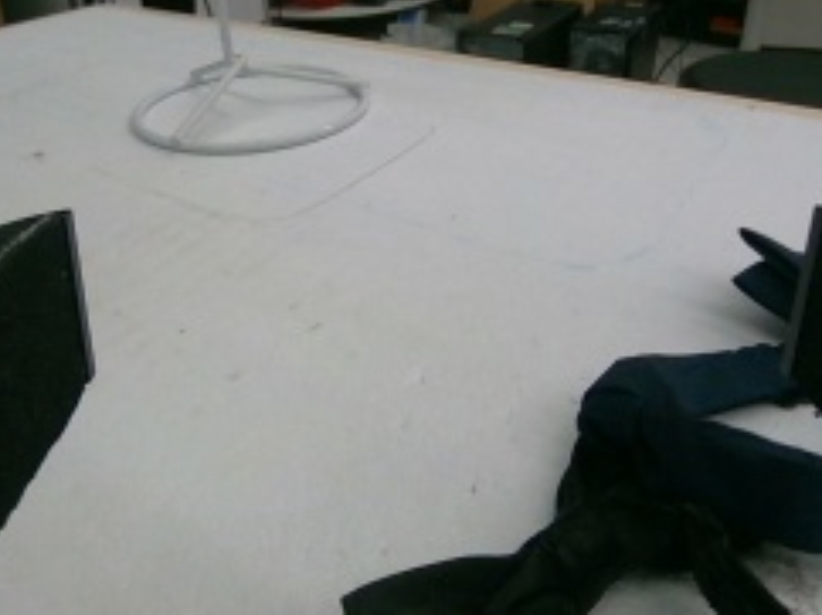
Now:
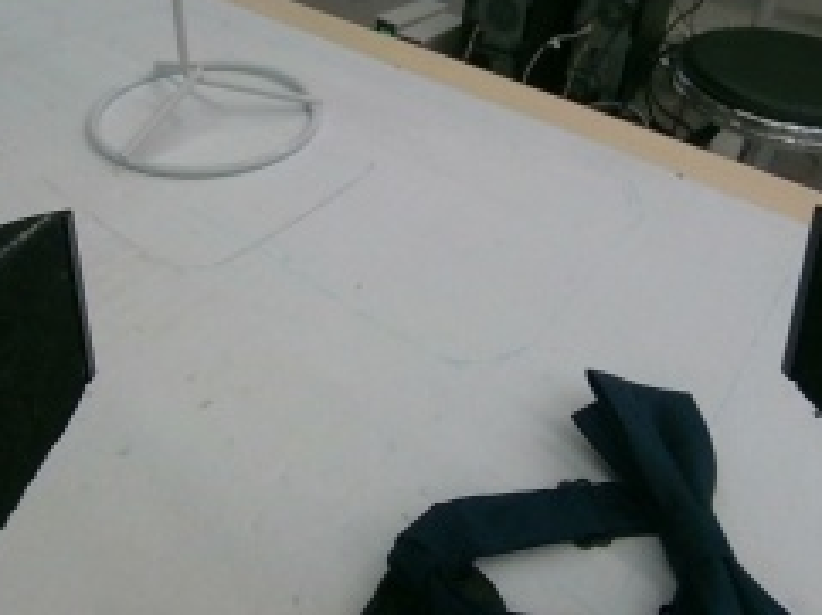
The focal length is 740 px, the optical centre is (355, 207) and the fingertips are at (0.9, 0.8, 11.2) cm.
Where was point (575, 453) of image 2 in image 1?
[740, 327]
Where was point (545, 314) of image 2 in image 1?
[659, 220]
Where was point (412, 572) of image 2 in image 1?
[613, 423]
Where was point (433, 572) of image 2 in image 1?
[639, 411]
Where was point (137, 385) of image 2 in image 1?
[235, 318]
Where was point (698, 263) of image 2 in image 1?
[803, 165]
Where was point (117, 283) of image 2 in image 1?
[191, 240]
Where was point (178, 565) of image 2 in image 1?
[324, 470]
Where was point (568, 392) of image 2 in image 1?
[710, 277]
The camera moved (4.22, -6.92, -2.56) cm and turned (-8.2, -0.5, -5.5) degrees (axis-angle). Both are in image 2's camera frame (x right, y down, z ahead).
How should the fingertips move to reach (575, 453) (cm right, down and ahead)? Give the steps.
In image 1: (740, 327)
Lens distortion: small
With the camera's turn undone = (740, 327) rotated by (8.2, 0.5, 5.5) degrees = (734, 257)
Disparity in y = 257 − 453 = -196 px
Pixels from centre = 257 − 207 = 50 px
Depth = (focal length × move down − pixels from centre × move ahead) ÷ disparity = (740 × (-6.92) − 50 × (-2.56)) ÷ (-196) = (-5120.8 − (-128)) ÷ (-196) = -4992.8 ÷ (-196) = 25.5 cm
Right of the camera = (x − centre x) × depth ÷ focal length = (575 − 355) × 25.5 ÷ 740 = 7.6 cm
Down from the camera = (y − centre y) × depth ÷ focal length = (453 − 207) × 25.5 ÷ 740 = 8.5 cm
Offset = (right, down, depth) − fingertips = (7.6, 8.5, 25.5) − (0.9, 0.8, 11.2) = (6.7, 7.7, 14.3) cm
Between the fingers? no
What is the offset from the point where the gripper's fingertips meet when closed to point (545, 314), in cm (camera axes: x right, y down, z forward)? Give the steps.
In image 1: (659, 220)
Lens distortion: small
With the camera's turn undone = (659, 220) rotated by (8.2, 0.5, 5.5) degrees = (671, 143)
Disparity in y = 143 − 314 = -171 px
Pixels from centre = 143 − 207 = -64 px
Depth = (focal length × move down − pixels from centre × move ahead) ÷ disparity = (740 × (-6.92) − (-64) × (-2.56)) ÷ (-171) = (-5120.8 − 163.84) ÷ (-171) = -5284.64 ÷ (-171) = 30.9 cm
Right of the camera = (x − centre x) × depth ÷ focal length = (545 − 355) × 30.9 ÷ 740 = 7.9 cm
Down from the camera = (y − centre y) × depth ÷ focal length = (314 − 207) × 30.9 ÷ 740 = 4.5 cm
Offset = (right, down, depth) − fingertips = (7.9, 4.5, 30.9) − (0.9, 0.8, 11.2) = (7.0, 3.7, 19.7) cm
Between the fingers? no
